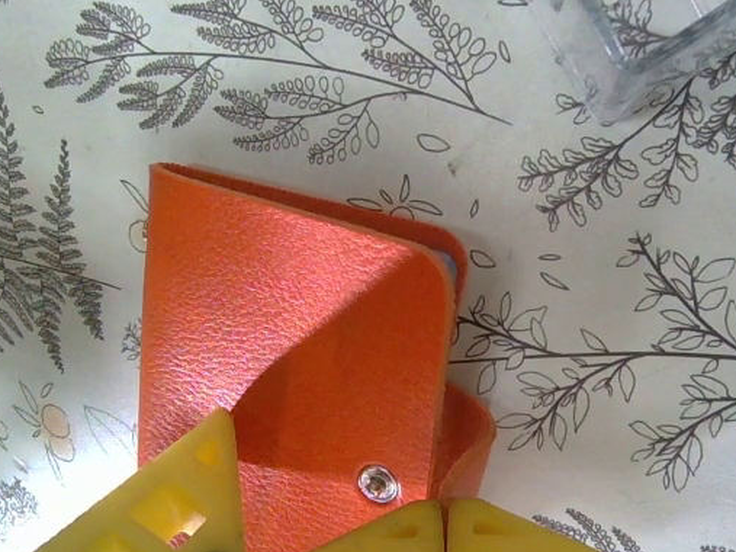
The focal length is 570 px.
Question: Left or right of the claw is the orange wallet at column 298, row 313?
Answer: left

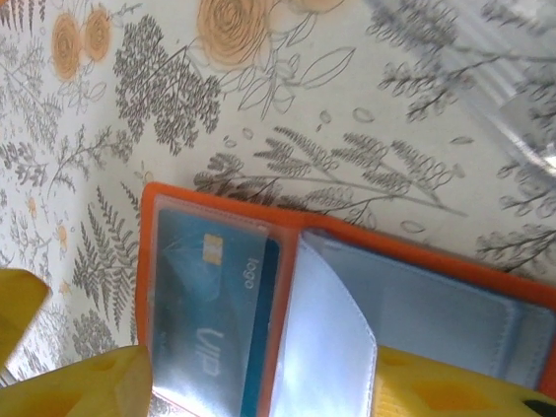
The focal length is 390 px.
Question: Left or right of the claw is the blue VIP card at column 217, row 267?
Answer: left

